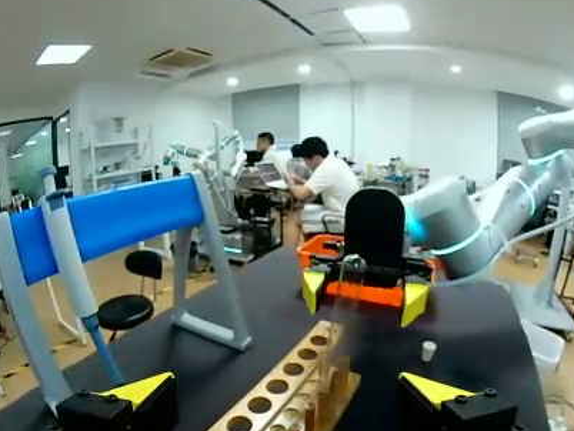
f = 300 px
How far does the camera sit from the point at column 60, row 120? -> Approximately 425.2 centimetres.
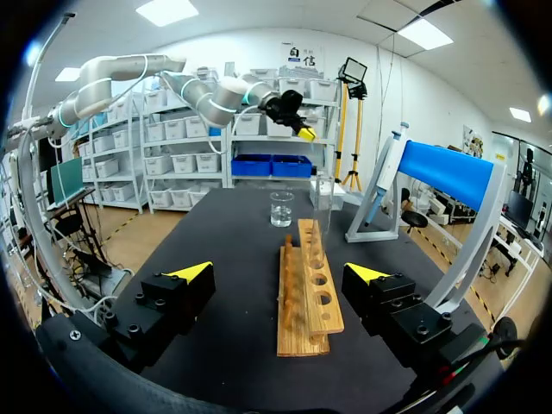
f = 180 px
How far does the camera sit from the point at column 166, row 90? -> Approximately 153.8 centimetres.
